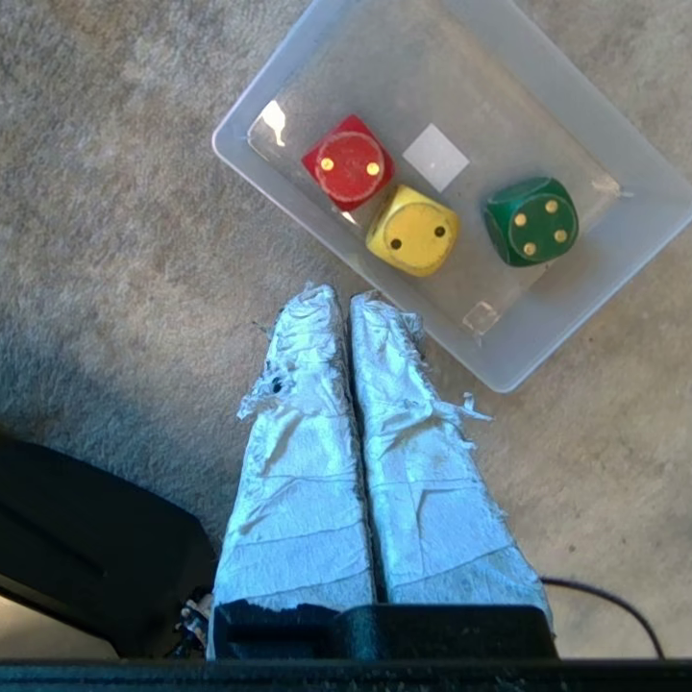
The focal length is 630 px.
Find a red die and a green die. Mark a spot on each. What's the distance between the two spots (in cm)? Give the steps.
Red die: pixel (349, 164), depth ≈ 40.2 cm
Green die: pixel (529, 210), depth ≈ 40.8 cm
Offset in the image plane ≈ 12.1 cm
Depth offset = 40.8 - 40.2 = 0.6 cm
Straight-line distance = √(offset in the image plane² + depth offset²) = √(12.1² + 0.6²) = 12.1 cm
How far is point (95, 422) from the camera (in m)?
0.527
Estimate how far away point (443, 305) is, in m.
0.486
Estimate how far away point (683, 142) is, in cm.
44.4
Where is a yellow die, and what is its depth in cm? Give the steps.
Position in the image: (413, 234)
Edge pixels: (379, 214), (449, 253)
Apparent size = √((449 - 379)² + (253 - 214)²) = 80 px
Physical size ≈ 5.3 cm
Distance = focal length · physical size / apparent size = 630 · 5.3 / 80 = 41.7 cm
